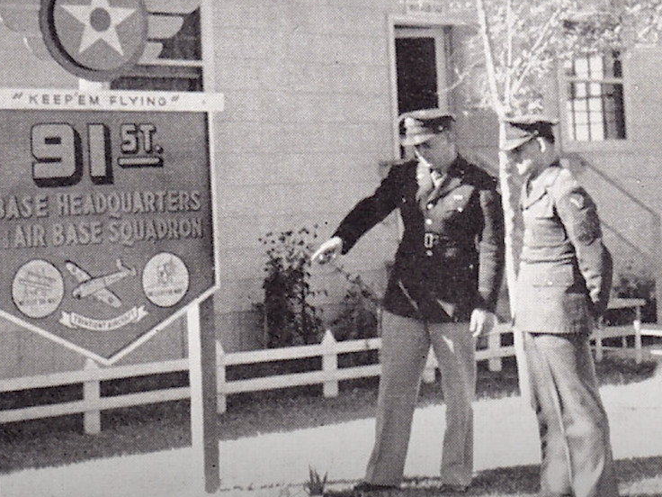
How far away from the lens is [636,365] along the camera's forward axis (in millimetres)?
6769

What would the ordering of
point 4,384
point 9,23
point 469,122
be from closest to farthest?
point 9,23 → point 4,384 → point 469,122

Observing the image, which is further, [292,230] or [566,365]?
[292,230]

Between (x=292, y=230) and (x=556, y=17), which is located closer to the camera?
(x=556, y=17)

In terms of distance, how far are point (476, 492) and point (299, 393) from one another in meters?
2.41

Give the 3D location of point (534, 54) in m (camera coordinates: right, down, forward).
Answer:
(1.20, -1.14, 5.85)

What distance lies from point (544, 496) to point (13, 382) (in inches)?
115

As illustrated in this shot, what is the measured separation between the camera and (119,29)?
3477mm

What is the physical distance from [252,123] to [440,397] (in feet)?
7.51

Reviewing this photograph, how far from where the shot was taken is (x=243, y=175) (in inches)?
268

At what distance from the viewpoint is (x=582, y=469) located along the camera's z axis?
3734 millimetres

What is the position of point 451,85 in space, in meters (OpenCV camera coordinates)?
(0.93, -1.26, 7.68)

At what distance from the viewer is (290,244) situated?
674 centimetres

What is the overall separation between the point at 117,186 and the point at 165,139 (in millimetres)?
270

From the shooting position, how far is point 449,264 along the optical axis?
401 cm

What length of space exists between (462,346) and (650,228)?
3579mm

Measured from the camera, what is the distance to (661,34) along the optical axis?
20.6 ft

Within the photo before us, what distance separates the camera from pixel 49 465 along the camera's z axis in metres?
4.72

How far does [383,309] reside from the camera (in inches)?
161

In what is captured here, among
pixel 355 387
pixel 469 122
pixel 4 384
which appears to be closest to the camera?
pixel 4 384

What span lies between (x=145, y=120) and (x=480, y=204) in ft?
4.50

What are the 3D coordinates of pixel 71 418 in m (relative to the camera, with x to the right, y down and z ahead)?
(-1.48, 0.97, 5.74)
